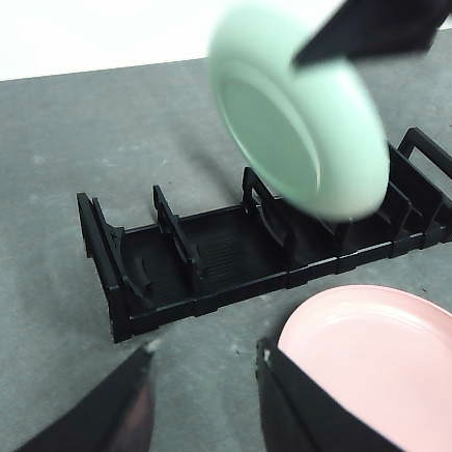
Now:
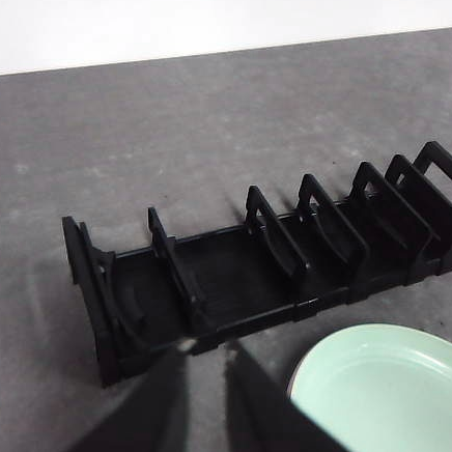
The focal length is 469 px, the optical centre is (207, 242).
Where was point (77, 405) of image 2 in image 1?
[92, 357]
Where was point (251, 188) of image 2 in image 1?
[246, 169]
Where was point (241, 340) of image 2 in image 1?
[238, 304]
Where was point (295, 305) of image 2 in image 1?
[288, 272]
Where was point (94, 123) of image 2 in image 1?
[104, 120]
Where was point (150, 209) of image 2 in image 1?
[156, 187]
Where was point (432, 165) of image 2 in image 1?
[415, 149]
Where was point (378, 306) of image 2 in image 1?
[365, 275]
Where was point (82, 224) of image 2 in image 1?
[95, 199]
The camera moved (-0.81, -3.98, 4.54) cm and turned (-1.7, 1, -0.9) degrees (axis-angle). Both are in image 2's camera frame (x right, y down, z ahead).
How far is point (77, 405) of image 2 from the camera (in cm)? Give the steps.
Same point in image 1: (92, 357)
Lens distortion: small
With the camera's turn undone = (92, 357) rotated by (1.7, -1, 0.9) degrees = (82, 341)
Disparity in y = 341 − 405 = -64 px
Pixels from centre = 341 − 242 = 99 px
Depth = (focal length × move down − pixels from centre × move ahead) / disparity = (469 × (-3.98) − 99 × 4.54) / (-64) = (-1866.62 − 449.46) / (-64) = -2316.08 / (-64) = 36.2 cm
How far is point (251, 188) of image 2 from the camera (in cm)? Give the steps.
Same point in image 1: (246, 169)
Lens distortion: small
With the camera's turn undone = (246, 169) rotated by (1.7, -1, 0.9) degrees = (239, 155)
Disparity in y = 155 − 188 = -33 px
Pixels from centre = 155 − 242 = -87 px
Depth = (focal length × move down − pixels from centre × move ahead) / disparity = (469 × (-3.98) − (-87) × 4.54) / (-33) = (-1866.62 − (-394.98)) / (-33) = -1471.64 / (-33) = 44.6 cm
